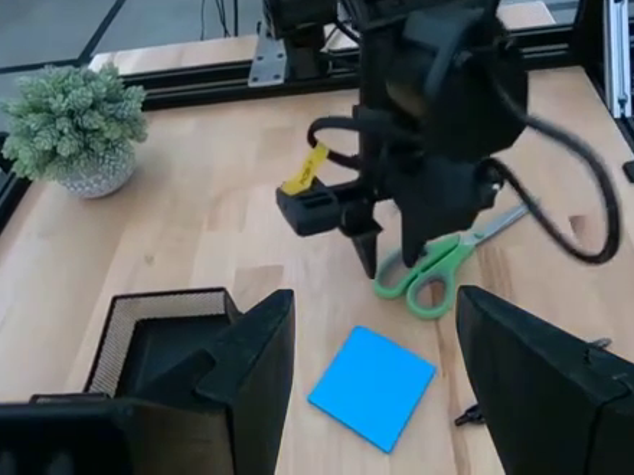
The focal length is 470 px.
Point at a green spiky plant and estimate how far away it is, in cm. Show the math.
Pixel: (77, 117)
Edge pixels: (70, 68), (75, 173)
Size in pixels = √((75 − 70)² + (173 − 68)²) = 105 px
Real size ≈ 11.4 cm
Distance = focal length × real size ÷ size in pixels = 470 × 11.4 ÷ 105 = 51.0 cm
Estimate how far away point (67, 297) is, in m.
0.475
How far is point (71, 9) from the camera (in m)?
3.131
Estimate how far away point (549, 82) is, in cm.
59.4
